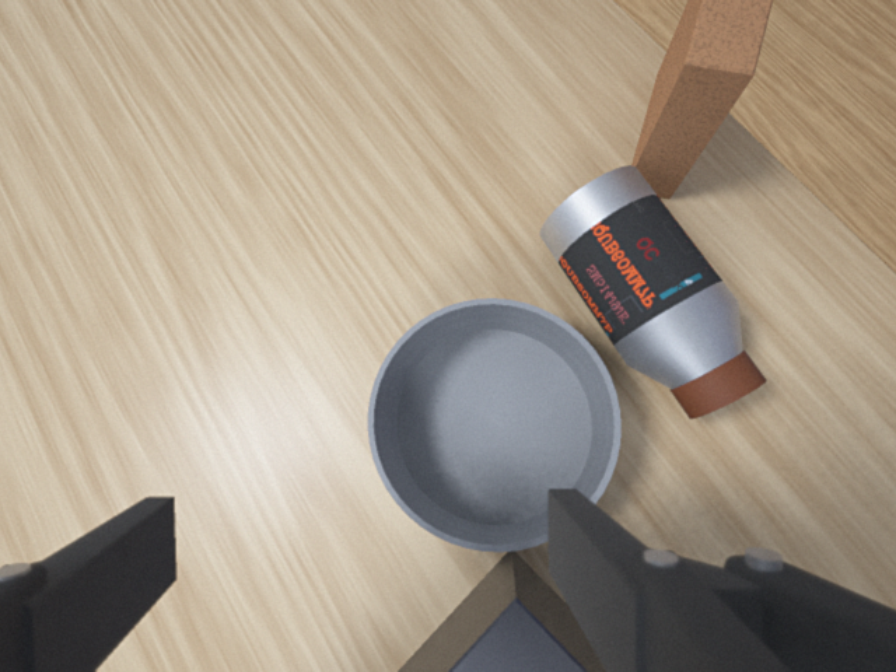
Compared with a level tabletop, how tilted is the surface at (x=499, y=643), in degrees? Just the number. 0
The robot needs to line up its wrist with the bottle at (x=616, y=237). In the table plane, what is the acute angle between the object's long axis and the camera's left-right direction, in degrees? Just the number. 60
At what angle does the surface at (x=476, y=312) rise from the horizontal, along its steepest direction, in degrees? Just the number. 89
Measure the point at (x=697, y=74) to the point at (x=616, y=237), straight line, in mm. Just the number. 57
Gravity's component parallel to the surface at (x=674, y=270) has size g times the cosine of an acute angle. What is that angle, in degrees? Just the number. 83
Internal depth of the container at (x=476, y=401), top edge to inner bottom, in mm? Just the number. 39
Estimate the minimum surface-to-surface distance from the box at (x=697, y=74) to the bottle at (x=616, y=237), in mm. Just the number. 5
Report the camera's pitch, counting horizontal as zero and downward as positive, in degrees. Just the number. 77
